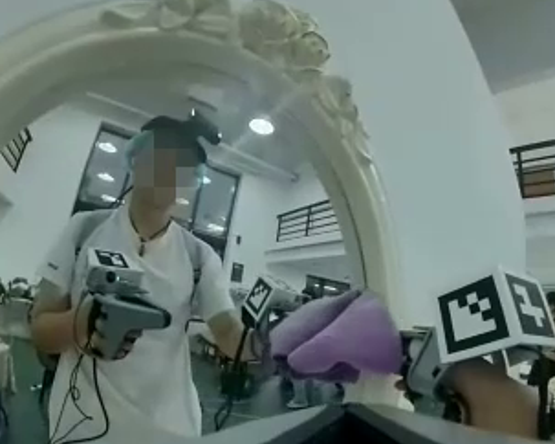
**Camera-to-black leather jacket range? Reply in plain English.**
I don't see the black leather jacket anywhere in the frame.

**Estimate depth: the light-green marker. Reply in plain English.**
I'd need a view that shows the light-green marker, and this one doesn't.

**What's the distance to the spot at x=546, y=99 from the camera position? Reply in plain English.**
In this image, the depth of the spot at x=546, y=99 is roughly 2899 millimetres.

